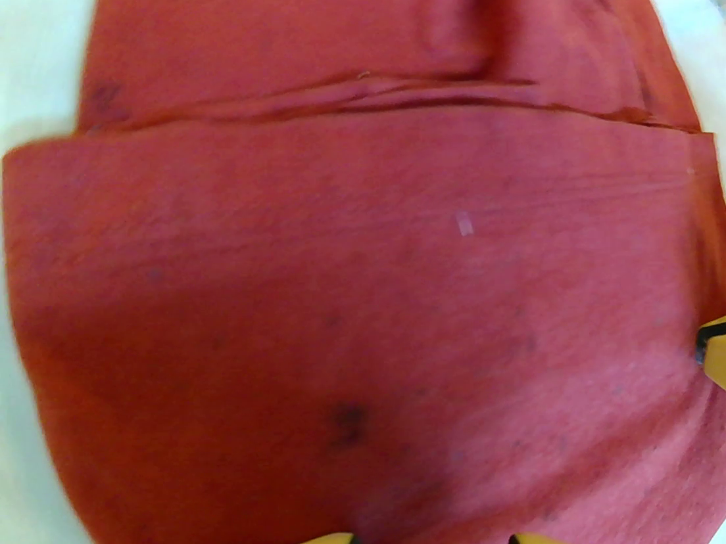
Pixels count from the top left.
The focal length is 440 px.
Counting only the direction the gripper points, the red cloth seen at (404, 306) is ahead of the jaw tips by 3 cm.
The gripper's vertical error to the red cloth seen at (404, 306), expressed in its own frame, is 4 cm up.
